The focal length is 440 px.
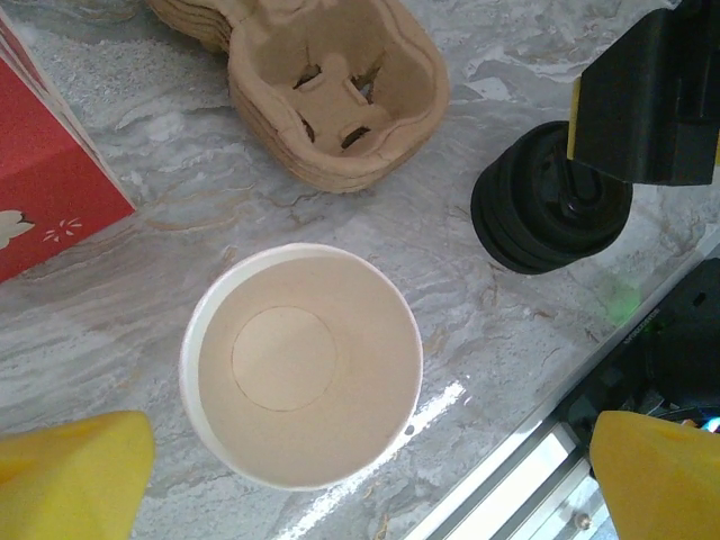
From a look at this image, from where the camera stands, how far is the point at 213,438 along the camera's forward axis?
0.487 ft

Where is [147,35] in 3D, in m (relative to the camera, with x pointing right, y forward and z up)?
(-0.138, 0.277, 0.149)

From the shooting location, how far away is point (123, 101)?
0.873 ft

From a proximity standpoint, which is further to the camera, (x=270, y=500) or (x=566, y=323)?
(x=566, y=323)

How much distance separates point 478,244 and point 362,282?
0.15m

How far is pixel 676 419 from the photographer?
0.31m

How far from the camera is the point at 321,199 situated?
0.29m

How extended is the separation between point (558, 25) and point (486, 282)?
0.23m

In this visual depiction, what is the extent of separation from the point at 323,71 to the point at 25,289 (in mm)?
209

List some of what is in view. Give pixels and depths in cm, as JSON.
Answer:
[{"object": "lidless white paper cup", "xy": [302, 366], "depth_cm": 26.5}]

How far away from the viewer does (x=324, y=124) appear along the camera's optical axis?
0.27 metres

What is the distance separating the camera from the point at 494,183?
0.28 metres

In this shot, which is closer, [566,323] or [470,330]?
[470,330]

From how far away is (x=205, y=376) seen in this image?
161 mm

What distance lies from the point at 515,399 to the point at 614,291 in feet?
0.39

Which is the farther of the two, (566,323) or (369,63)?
(566,323)

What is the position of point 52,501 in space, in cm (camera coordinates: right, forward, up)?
(-4.7, 6.6, -3.5)

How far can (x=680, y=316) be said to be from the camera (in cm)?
33.2
